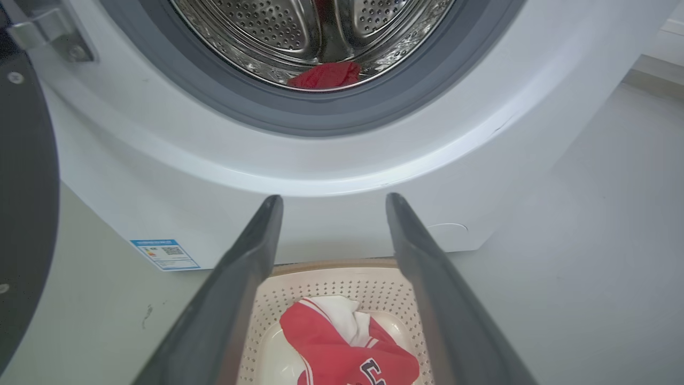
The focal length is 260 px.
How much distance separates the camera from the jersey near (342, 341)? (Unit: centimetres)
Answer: It's 36.0 centimetres away.
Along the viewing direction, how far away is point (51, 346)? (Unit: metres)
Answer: Depth: 0.428 metres.
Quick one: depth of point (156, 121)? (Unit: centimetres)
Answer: Roughly 27.3 centimetres.
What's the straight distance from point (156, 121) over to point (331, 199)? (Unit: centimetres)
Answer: It's about 21.7 centimetres.
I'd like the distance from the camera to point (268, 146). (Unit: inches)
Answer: Point (268, 146) sits about 12.3 inches away.
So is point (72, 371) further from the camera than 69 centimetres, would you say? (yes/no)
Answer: no
